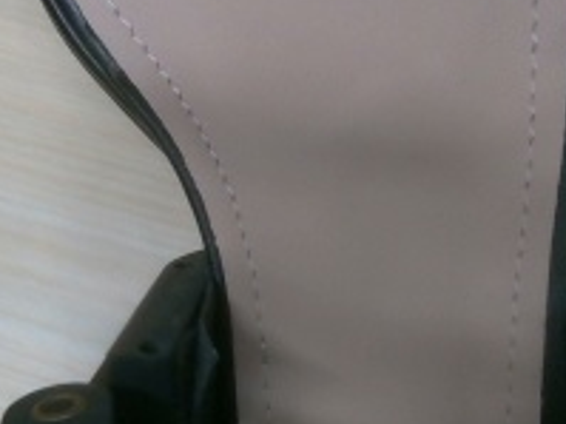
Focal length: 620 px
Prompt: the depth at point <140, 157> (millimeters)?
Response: 146mm

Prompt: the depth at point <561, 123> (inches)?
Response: 3.4in

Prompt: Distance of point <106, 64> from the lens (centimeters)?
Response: 9.0cm

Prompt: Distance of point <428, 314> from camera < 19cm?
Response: Yes

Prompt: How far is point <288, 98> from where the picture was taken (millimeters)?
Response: 88mm

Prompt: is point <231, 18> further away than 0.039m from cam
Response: Yes

